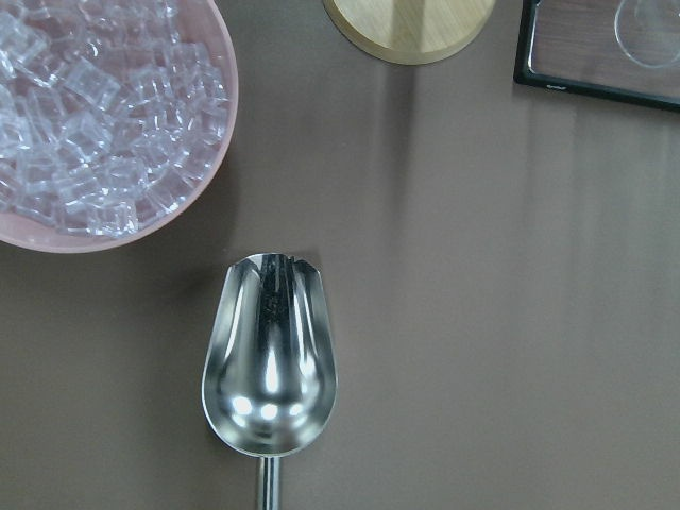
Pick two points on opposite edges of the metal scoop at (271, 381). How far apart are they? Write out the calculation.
Real size ~ 9.7 cm
Opposite edges: (205, 367), (335, 396)
Apparent size = sqrt((335 - 205)**2 + (396 - 367)**2) = 133 px
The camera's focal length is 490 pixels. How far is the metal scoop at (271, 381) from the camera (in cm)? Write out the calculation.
Depth = focal length * real size / apparent size = 490 * 9.7 / 133 = 35.7 cm
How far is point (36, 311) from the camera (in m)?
0.38
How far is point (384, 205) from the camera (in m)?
0.40
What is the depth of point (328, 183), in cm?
39.7
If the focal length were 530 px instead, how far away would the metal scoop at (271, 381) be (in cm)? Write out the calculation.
Depth = focal length * real size / apparent size = 530 * 9.7 / 133 = 38.7 cm
